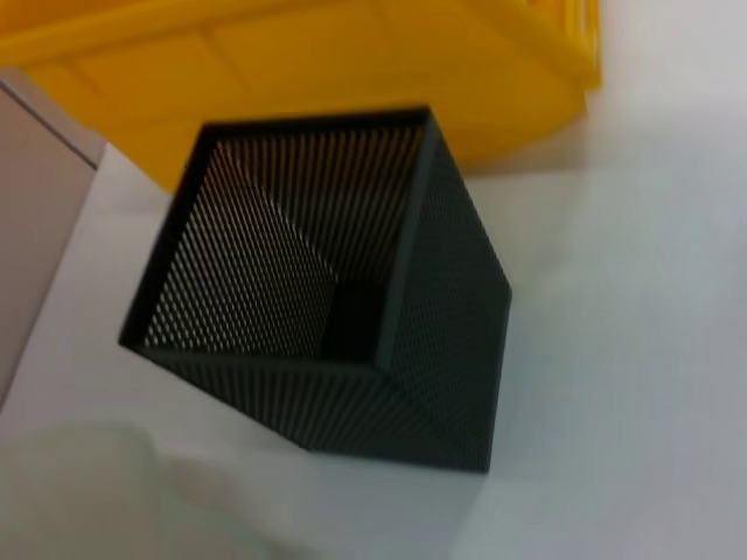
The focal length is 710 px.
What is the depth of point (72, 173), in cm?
38.0
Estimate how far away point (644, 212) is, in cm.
26.1
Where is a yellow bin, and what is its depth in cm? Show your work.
Location: (144, 69)
Endpoints: (50, 95), (583, 95)
Size in the image = 583 - 50 = 533 px
True size ≈ 20.4 cm
Depth = focal length · true size / size in the image = 710 · 20.4 / 533 = 27.2 cm
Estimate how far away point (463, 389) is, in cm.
21.0
